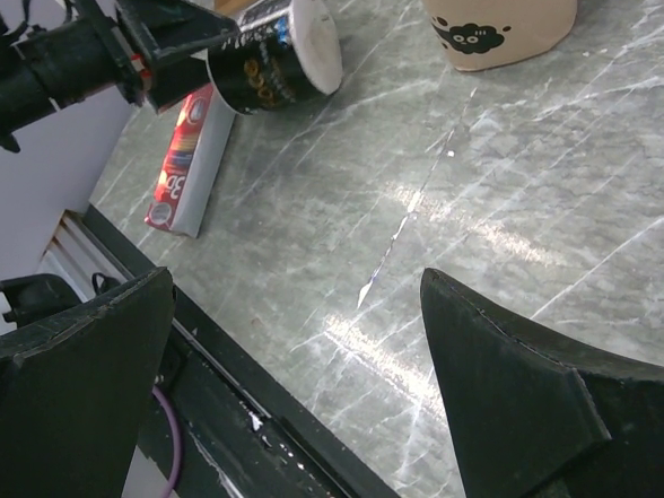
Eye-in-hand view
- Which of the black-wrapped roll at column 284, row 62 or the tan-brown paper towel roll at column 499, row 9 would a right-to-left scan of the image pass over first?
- The tan-brown paper towel roll.
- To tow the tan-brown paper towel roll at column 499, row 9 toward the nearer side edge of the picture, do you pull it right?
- Yes.
